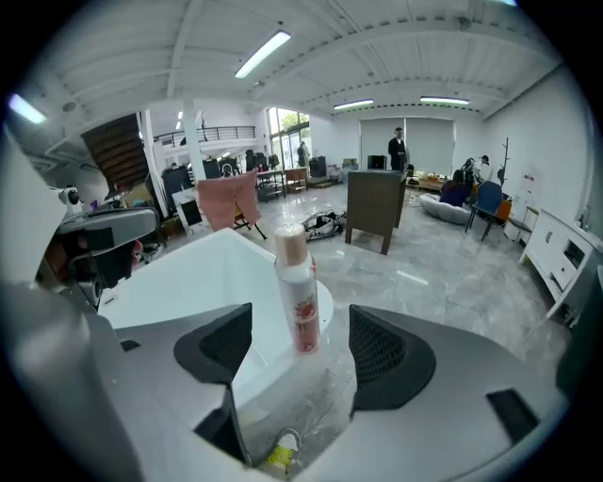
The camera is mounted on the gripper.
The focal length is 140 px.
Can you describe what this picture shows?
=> A wide-angle view from a gripper shows its two jaws near an upright pink-and-white container, with a large bright room of furniture and a person standing in the background.
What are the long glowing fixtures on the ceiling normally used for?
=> Lighting the room
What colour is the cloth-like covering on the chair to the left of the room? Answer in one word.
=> Pink
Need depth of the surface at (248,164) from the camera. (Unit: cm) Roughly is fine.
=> 364 cm.
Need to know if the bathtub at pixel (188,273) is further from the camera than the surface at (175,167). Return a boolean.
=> False
